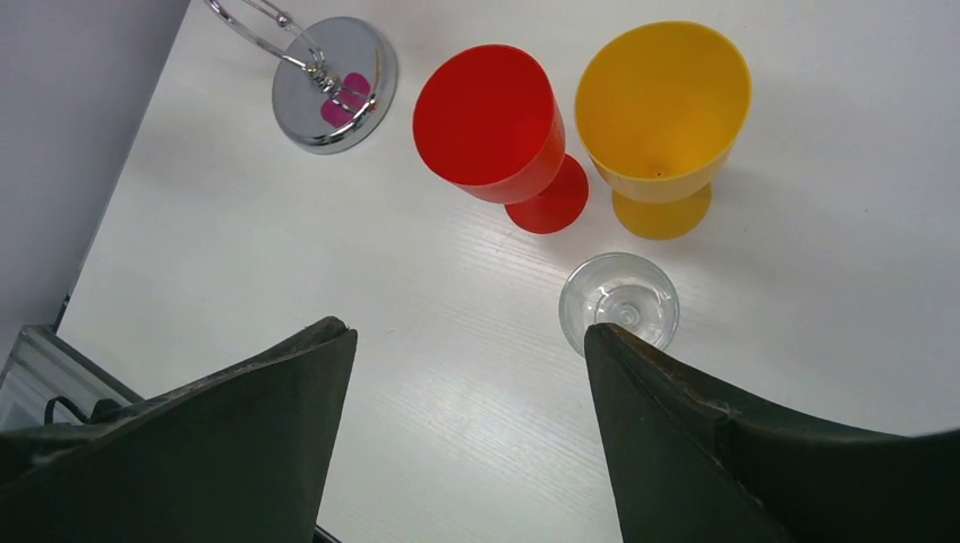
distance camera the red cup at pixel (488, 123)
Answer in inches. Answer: 12.6 inches
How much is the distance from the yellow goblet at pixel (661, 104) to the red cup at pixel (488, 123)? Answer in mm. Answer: 108 millimeters
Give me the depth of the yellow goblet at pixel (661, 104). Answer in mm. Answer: 295 millimeters
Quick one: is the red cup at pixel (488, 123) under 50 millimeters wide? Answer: nope
